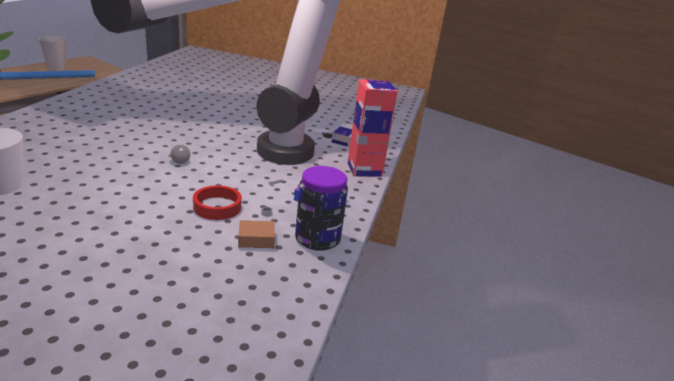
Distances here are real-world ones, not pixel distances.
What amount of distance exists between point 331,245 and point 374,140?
0.328m

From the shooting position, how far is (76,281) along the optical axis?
0.746 m

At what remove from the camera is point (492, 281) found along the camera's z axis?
2.033 m

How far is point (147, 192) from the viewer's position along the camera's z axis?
0.990 m

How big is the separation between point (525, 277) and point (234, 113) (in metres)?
1.388

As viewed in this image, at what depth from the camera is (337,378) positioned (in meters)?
1.514

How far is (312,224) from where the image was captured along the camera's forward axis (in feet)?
2.796

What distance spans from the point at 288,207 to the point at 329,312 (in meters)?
0.304

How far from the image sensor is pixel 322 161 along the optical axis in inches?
47.48

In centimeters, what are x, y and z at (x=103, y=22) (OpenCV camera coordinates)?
(-48.0, -34.6, 103.3)

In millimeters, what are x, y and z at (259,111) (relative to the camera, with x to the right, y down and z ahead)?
(-175, -178, 1134)

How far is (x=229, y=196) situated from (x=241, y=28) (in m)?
1.119

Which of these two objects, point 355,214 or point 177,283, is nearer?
point 177,283

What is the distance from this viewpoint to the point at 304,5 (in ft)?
3.317

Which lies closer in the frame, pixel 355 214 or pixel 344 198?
pixel 344 198

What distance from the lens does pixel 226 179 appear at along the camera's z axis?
1072 millimetres

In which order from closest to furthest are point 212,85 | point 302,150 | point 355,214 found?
point 355,214 → point 302,150 → point 212,85

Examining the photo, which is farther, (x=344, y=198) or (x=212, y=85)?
(x=212, y=85)

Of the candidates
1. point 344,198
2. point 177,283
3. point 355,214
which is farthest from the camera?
point 355,214

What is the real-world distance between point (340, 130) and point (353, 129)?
0.162 meters

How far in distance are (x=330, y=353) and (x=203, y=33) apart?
50.86 inches

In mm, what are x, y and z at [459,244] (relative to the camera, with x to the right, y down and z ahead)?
(546, 241, 2245)

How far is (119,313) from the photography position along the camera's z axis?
27.53 inches
